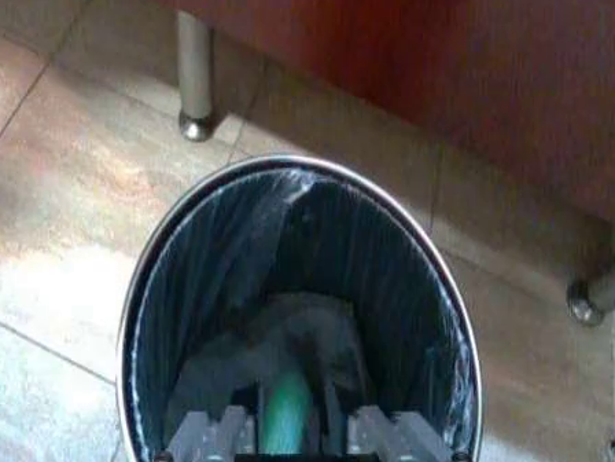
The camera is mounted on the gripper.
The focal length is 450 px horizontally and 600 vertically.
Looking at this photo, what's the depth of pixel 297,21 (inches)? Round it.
17 inches, roughly.
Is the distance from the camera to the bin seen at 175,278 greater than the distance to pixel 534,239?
no
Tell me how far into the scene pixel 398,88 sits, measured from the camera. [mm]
Pixel 398,88 sits about 454 millimetres away.
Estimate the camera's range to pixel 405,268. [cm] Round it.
Maybe 34 centimetres.
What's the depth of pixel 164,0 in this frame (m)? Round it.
0.47 metres or so.
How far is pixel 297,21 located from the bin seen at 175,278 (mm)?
Approximately 233 millimetres.
